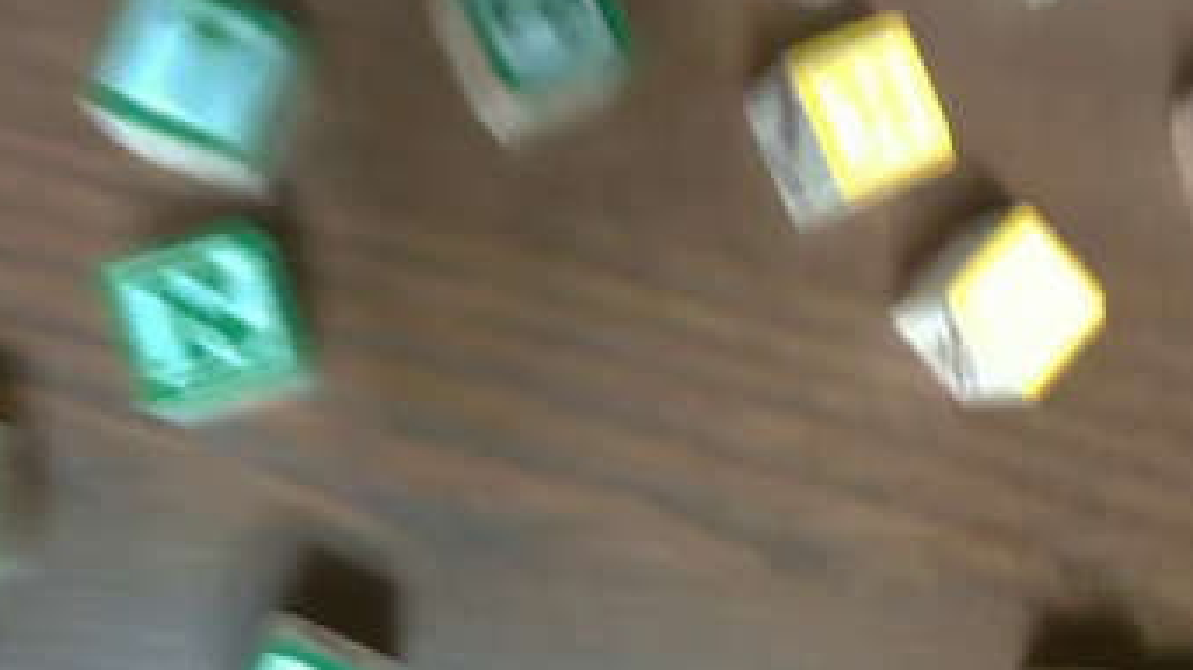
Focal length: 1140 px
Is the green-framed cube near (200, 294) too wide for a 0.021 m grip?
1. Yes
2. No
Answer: 1
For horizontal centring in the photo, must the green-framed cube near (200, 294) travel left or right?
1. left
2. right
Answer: 2
